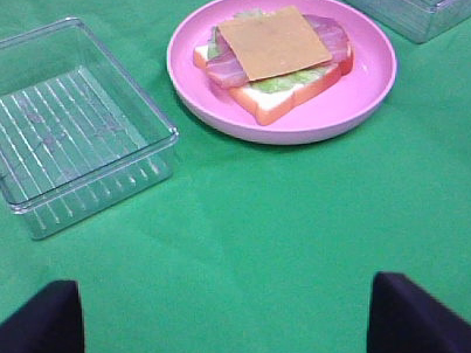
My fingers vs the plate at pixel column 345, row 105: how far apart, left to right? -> About 11.8cm right, I think.
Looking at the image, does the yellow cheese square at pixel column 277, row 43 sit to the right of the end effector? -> Yes.
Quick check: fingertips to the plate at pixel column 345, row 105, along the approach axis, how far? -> Roughly 40.6cm.
